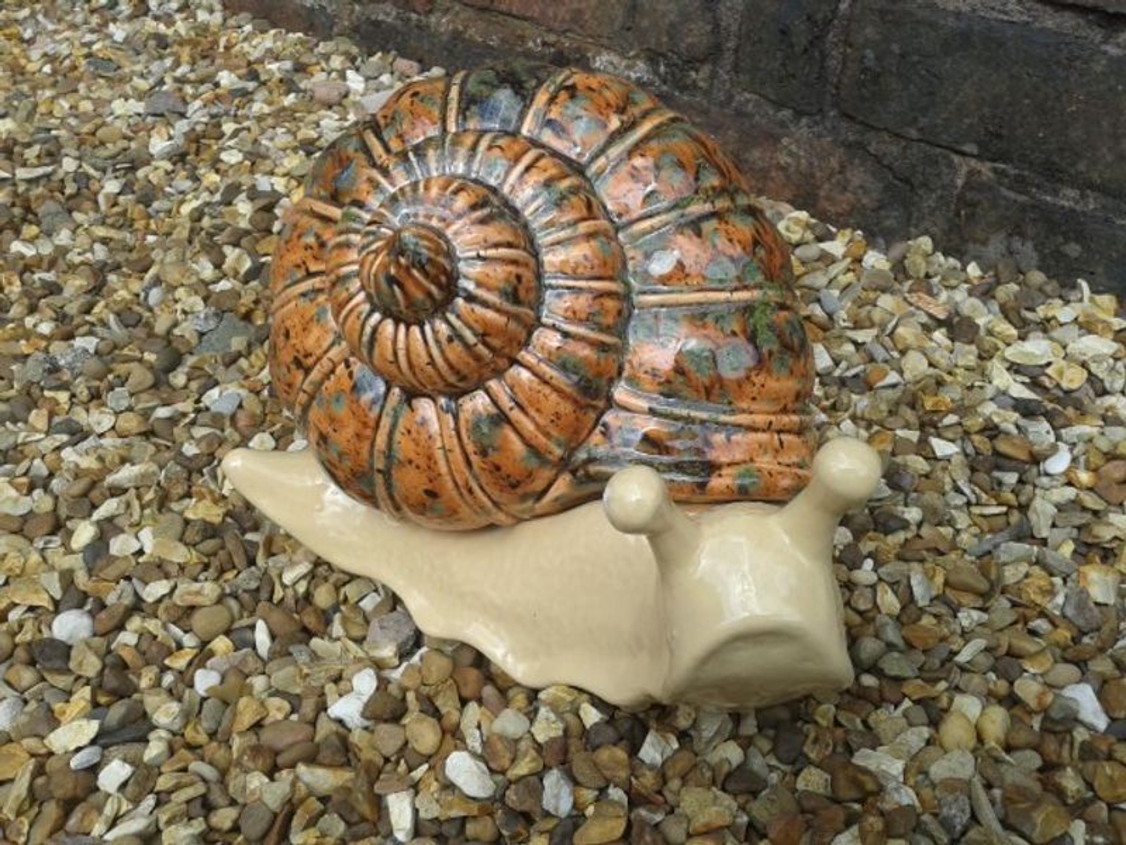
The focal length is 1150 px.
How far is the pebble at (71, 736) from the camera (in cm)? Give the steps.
Opposite edges: (45, 744), (99, 722)
Actual size: about 2.8 cm
Size in pixels = sqrt((99 - 45)^2 + (744 - 722)^2) = 58 px
Depth = focal length * actual size / size in pixels = 1150 * 2.8 / 58 = 55.5 cm
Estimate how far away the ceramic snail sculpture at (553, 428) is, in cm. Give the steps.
Opposite edges: (222, 461), (882, 465)
Actual size: about 27.9 cm
Size in pixels = sqrt((882 - 222)^2 + (465 - 461)^2) = 660 px
Depth = focal length * actual size / size in pixels = 1150 * 27.9 / 660 = 48.6 cm
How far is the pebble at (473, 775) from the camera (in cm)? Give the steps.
Opposite edges: (448, 755), (493, 796)
Actual size: about 2.8 cm
Size in pixels = sqrt((493 - 448)^2 + (796 - 755)^2) = 61 px
Depth = focal length * actual size / size in pixels = 1150 * 2.8 / 61 = 52.8 cm
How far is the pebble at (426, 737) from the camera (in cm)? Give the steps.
Opposite edges: (423, 713), (423, 755)
Actual size: about 2.0 cm
Size in pixels = 755 - 713 = 42 px
Depth = focal length * actual size / size in pixels = 1150 * 2.0 / 42 = 54.8 cm
